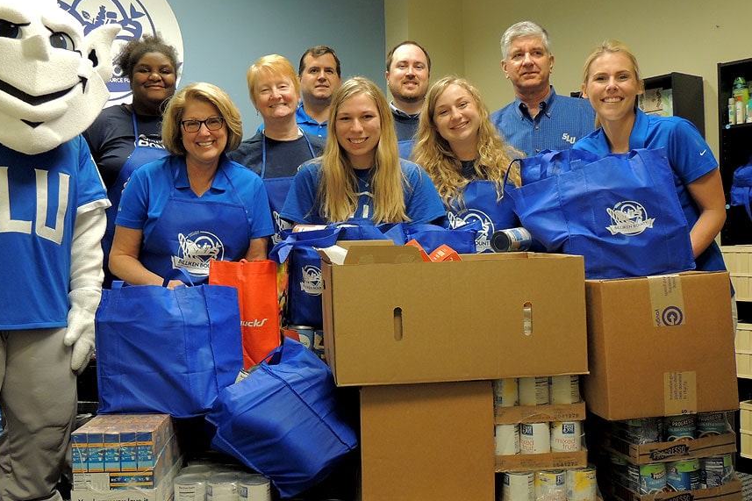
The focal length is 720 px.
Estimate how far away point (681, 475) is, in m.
2.018
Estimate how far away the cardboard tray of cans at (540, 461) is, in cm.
197.0
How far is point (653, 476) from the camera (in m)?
1.986
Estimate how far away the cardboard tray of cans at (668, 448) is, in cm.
201.6
